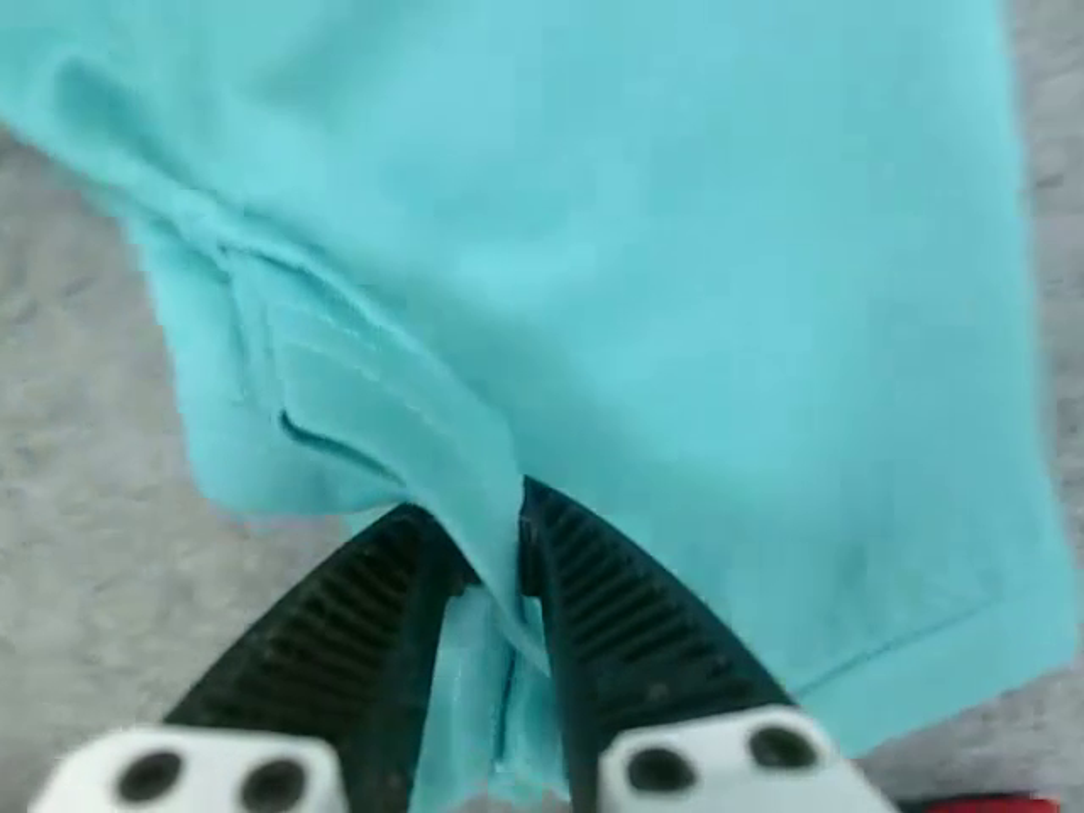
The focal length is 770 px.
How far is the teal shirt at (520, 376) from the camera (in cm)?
14.5
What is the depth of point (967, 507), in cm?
15.4
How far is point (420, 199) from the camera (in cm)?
13.2
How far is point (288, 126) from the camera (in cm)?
12.8
